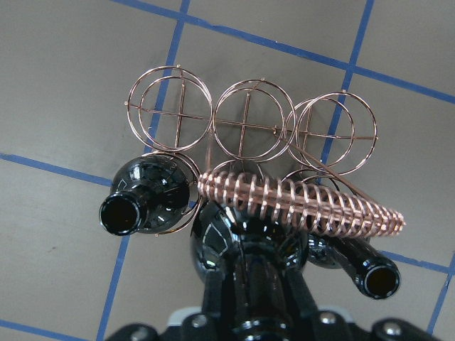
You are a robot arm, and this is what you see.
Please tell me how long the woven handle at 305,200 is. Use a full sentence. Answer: Measured end to end, the woven handle at 305,200 is approximately 3.7 in.
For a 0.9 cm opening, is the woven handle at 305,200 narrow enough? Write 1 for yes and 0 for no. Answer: 0
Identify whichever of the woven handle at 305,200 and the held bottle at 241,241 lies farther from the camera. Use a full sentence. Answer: Of the woven handle at 305,200 and the held bottle at 241,241, the one farther from the camera is the held bottle.
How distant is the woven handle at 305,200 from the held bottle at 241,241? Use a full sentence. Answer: As the crow flies, the held bottle at 241,241 to the woven handle at 305,200 is 1.8 in.
